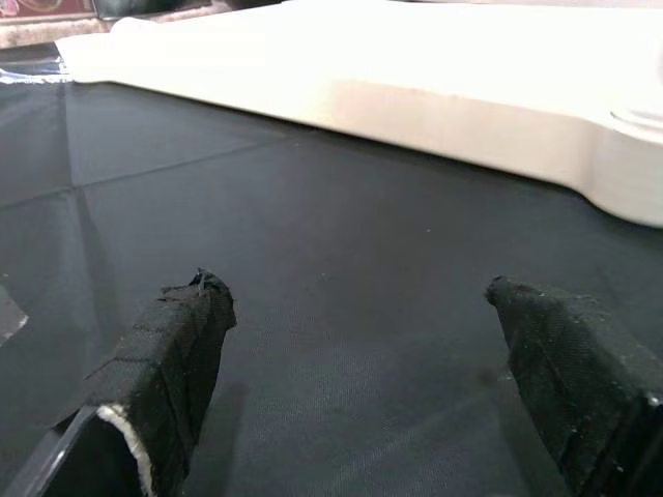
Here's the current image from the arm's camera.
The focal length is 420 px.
In this image, the depth of pixel x=519, y=246 is roughly 18.7 cm.
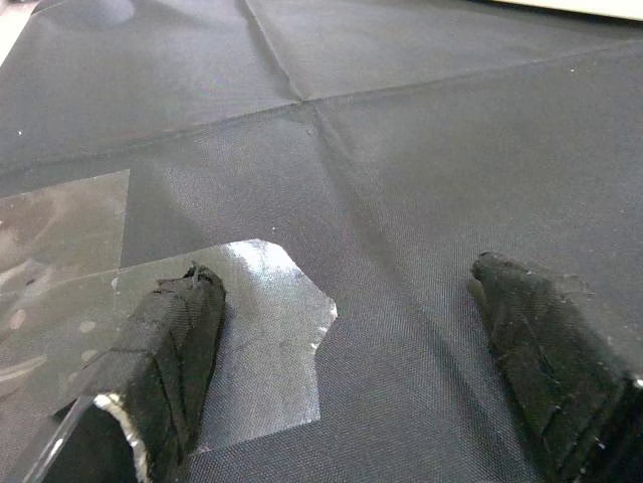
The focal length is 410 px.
In this image, the depth of pixel x=491, y=187 is roughly 13.5 cm.
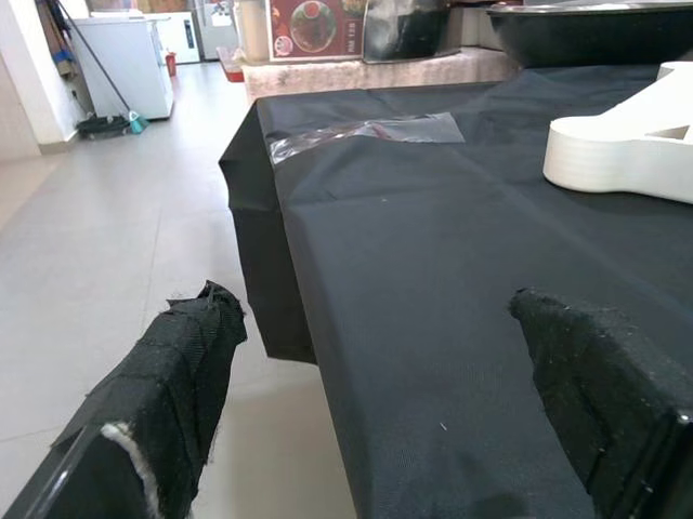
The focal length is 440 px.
In this image, the depth of pixel x=582, y=366 is roughly 7.8 cm.
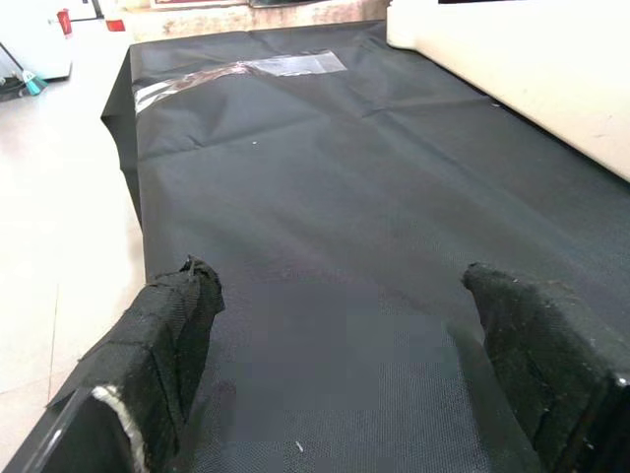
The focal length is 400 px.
In this image, the depth of pixel x=355, y=422 is roughly 9.9 cm.
